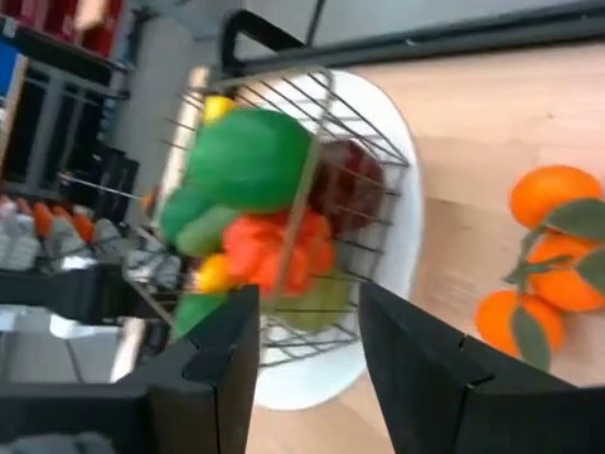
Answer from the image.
Between the spot at column 24, row 126 and the spot at column 572, row 218, the one that comes first in depth is the spot at column 572, row 218.
The spot at column 77, row 197 appears at a camera distance of 3.42 m.
The spot at column 126, row 69 has a depth from the camera of 3.86 m.
The Euclidean distance from the spot at column 77, row 197 to the spot at column 59, row 357 measures 1.63 m.
Between the spot at column 90, row 114 and the spot at column 388, row 178, the one that lies farther from the camera is the spot at column 90, row 114.
The spot at column 59, row 357 appears at a camera distance of 3.77 m.
